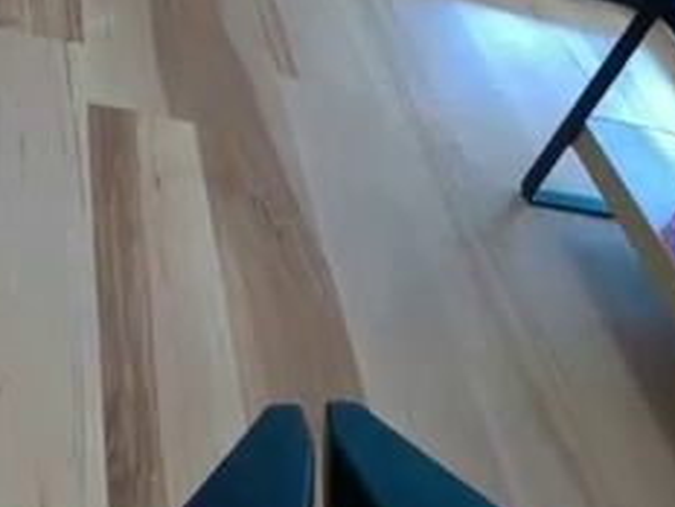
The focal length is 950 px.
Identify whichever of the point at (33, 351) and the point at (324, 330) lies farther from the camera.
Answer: point at (324, 330)
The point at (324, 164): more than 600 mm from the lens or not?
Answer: nope
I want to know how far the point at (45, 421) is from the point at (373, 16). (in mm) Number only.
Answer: 331
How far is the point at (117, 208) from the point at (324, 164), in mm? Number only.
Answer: 103
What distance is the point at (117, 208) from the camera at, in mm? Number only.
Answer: 329
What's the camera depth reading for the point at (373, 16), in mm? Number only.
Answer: 518
